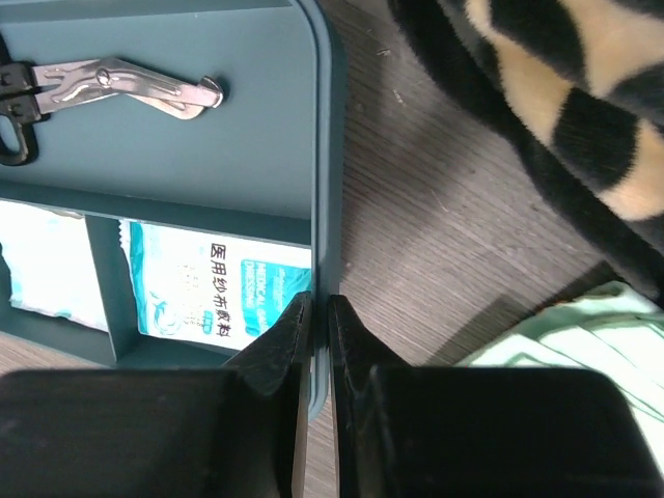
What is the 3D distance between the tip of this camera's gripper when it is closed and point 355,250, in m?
0.06

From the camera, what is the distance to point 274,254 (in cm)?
15.6

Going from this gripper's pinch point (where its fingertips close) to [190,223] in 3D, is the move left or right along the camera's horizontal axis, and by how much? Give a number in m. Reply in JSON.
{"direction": "left", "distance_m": 0.050}

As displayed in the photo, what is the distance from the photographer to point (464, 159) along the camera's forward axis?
171mm

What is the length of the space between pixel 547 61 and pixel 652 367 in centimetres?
14.5

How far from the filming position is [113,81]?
6.24 inches

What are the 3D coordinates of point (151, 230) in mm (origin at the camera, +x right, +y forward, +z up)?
(-75, 176, 10)

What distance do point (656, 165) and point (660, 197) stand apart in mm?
11

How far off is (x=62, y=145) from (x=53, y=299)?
79 mm

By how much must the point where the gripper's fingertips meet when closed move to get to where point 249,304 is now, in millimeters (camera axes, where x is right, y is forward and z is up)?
(-30, 19, -3)

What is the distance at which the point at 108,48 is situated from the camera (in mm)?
162

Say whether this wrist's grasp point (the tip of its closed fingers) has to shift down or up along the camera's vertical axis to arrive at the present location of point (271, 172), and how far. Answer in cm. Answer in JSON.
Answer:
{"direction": "up", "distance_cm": 4.9}

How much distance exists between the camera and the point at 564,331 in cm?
17.6

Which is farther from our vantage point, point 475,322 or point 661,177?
point 475,322

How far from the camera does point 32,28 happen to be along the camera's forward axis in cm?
17.1

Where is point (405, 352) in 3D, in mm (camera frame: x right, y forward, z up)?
(42, 219, -53)

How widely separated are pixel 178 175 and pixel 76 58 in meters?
0.07

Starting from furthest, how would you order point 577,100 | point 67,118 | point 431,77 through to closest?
point 67,118
point 431,77
point 577,100

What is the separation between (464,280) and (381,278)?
0.130 ft

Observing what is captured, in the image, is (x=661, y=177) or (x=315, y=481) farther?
(x=315, y=481)

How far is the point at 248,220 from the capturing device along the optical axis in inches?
6.16

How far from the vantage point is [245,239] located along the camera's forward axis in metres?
0.15

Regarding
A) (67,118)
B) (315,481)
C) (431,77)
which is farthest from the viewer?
(315,481)

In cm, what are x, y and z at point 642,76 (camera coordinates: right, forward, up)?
(8.0, 10.3, 4.5)

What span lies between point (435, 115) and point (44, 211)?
0.600 feet

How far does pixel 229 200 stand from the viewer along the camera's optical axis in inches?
6.48

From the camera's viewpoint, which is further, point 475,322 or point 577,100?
point 475,322
